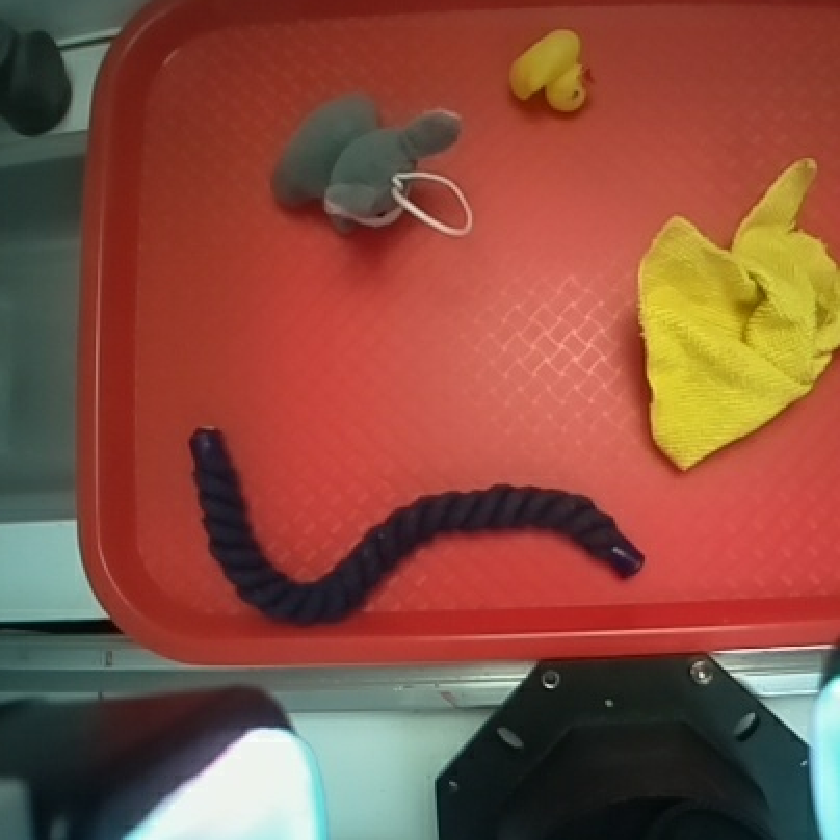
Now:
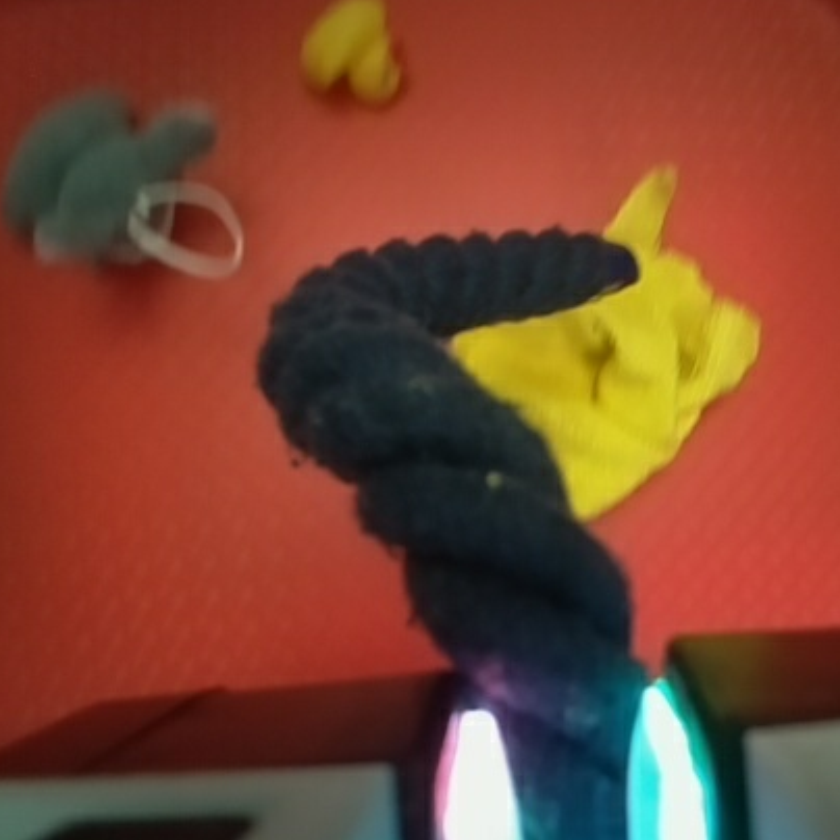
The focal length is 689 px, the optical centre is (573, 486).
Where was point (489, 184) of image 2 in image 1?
[655, 173]
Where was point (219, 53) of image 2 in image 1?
[444, 68]
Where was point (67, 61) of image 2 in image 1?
[323, 70]
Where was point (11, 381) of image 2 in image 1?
[269, 316]
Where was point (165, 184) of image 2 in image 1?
[408, 169]
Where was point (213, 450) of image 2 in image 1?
[427, 376]
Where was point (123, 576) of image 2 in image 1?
[348, 475]
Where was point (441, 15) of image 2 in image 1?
[620, 42]
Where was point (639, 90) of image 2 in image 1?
[778, 101]
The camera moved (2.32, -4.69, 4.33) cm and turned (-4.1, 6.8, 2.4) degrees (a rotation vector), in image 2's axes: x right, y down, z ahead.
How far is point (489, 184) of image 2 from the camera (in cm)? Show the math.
Match in image 1: (655, 173)
Lens distortion: small
Without the rotation = (655, 173) rotated by (4.1, -6.8, -2.4) degrees = (560, 112)
Parallax in y = 112 - 184 = -72 px
Pixels from centre = 112 - 486 = -374 px
Depth = (focal length · move down - pixels from centre · move ahead) / parallax = (689 · (-4.69) - (-374) · 4.33) / (-72) = (-3231.41 - (-1619.42)) / (-72) = -1611.99 / (-72) = 22.4 cm
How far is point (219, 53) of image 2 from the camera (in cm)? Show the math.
Match in image 1: (444, 68)
Lens distortion: too large to triangulate
Depth by eye ≈ 21.0 cm
